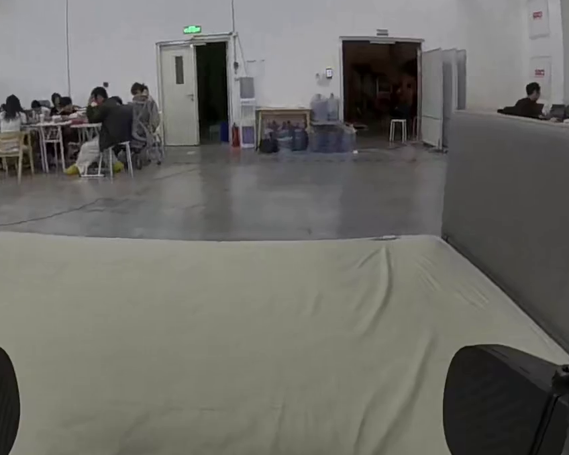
Seen from the camera, the spot at (488, 5) lies at a depth of 632cm.
Seen from the camera, the spot at (23, 98) lies at a depth of 647cm.
Seen from the camera, the spot at (66, 145) lies at a depth of 508cm.
Seen from the camera, the spot at (13, 78) lies at a depth of 629cm.
Seen from the camera, the spot at (147, 158) lies at a depth of 558cm.
